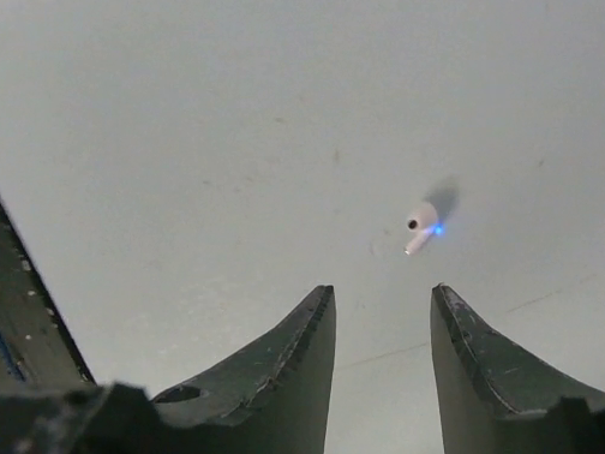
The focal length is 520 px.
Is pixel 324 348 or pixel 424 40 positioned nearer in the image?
pixel 324 348

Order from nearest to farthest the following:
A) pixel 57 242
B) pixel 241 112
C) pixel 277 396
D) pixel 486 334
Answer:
pixel 277 396, pixel 486 334, pixel 241 112, pixel 57 242

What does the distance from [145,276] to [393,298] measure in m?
0.17

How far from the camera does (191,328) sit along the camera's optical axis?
359 mm

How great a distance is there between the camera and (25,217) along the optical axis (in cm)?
38.5

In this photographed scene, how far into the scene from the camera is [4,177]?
0.38m

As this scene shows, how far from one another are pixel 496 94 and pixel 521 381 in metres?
0.20

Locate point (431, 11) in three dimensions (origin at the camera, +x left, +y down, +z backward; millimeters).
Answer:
(-63, -105, -245)

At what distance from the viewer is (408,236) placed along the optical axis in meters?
0.28

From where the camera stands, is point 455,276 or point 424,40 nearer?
point 424,40

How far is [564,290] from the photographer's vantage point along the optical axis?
25.6 centimetres

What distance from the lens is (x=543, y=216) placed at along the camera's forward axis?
0.820 feet

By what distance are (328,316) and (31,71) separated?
0.30 metres

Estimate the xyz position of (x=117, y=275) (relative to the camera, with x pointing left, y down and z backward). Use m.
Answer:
(0.122, 0.033, -0.369)

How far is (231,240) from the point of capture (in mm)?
327

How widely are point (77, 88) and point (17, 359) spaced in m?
0.22

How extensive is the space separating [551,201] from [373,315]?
0.12m

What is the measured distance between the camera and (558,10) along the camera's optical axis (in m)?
0.22

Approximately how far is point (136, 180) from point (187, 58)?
85 millimetres

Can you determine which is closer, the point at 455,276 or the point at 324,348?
the point at 324,348

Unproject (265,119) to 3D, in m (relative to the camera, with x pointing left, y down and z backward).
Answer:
(0.019, -0.060, -0.295)

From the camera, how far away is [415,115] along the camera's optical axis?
0.26 metres

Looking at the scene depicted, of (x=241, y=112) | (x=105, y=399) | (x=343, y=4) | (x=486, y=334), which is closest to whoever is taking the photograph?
(x=105, y=399)
